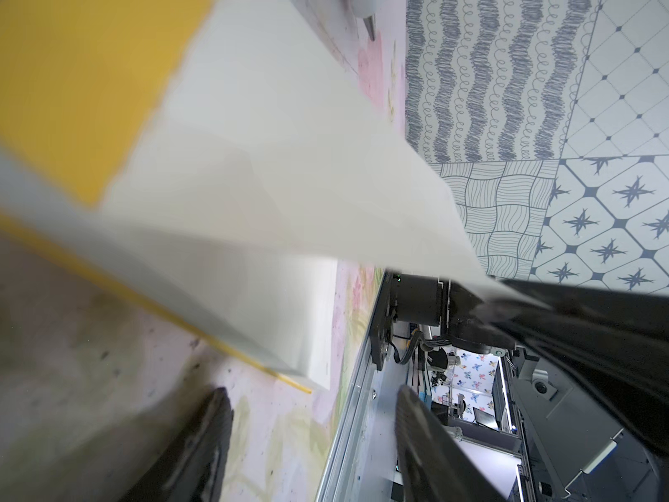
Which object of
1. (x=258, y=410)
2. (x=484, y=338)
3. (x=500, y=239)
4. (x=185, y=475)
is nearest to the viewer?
(x=185, y=475)

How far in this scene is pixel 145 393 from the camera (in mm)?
67

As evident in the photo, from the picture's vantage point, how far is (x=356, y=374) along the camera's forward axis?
282 millimetres

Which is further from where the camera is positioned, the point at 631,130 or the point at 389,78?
the point at 631,130

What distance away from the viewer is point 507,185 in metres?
0.590

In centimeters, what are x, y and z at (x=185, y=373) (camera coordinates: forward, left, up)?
(7.9, 4.4, -3.3)

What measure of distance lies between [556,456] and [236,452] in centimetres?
86.2

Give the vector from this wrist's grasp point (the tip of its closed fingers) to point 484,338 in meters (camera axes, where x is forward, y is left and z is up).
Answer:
(0.228, -0.170, -0.041)

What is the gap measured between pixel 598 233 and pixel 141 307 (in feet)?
2.520

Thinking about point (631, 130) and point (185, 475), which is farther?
point (631, 130)

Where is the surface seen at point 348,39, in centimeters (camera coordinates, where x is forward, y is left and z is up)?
(18.9, -0.9, 13.5)

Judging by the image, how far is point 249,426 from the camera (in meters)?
0.114

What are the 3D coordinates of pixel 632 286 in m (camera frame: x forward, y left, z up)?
(0.625, -0.600, -0.066)

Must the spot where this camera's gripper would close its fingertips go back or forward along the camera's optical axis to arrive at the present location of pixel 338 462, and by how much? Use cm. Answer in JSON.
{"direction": "forward", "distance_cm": 14.3}

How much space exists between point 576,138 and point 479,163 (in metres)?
0.146

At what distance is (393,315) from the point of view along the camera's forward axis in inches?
14.77

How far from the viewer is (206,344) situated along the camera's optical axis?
0.284 ft

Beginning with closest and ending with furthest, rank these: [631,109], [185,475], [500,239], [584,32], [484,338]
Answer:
1. [185,475]
2. [484,338]
3. [584,32]
4. [631,109]
5. [500,239]

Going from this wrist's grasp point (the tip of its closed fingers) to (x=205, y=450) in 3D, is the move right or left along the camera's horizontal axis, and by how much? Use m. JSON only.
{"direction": "left", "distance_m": 0.026}

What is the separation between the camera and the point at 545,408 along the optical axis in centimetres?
78.7

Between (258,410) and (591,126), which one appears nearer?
(258,410)

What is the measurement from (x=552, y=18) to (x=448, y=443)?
61.6cm

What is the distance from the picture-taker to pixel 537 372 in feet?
2.653

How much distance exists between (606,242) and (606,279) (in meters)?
0.086

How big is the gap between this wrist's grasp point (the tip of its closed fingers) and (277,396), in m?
0.045

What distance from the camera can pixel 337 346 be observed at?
217 mm

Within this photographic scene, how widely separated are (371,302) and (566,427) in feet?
2.340
